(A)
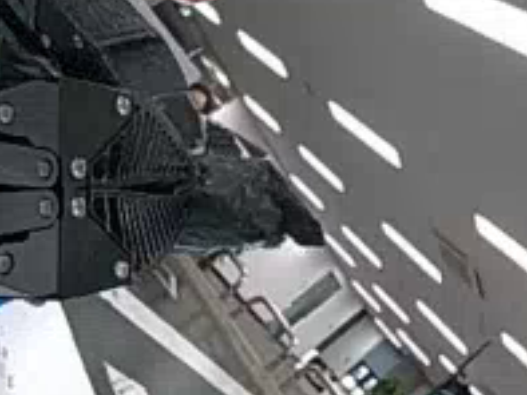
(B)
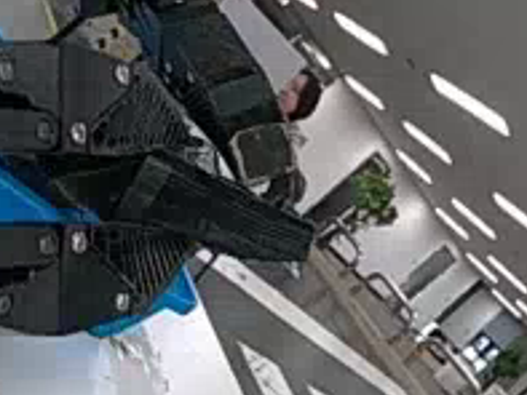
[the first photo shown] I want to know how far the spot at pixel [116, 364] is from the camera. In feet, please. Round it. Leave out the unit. 12
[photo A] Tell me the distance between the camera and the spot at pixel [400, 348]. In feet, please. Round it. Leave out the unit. 30
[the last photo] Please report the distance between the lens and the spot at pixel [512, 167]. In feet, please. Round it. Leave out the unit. 18
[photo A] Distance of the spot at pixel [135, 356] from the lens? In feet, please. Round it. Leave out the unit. 13
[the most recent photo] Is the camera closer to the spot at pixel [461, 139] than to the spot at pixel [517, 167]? no
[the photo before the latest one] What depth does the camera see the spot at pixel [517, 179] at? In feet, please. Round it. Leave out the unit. 12
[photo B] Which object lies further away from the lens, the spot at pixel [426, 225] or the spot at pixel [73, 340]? spot at pixel [426, 225]
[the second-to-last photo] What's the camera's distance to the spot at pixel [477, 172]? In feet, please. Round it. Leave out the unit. 14
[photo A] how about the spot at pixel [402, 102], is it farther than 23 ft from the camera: no
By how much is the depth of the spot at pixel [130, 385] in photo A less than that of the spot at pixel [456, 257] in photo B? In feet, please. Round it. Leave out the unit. 16
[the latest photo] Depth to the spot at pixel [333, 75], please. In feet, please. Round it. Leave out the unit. 27
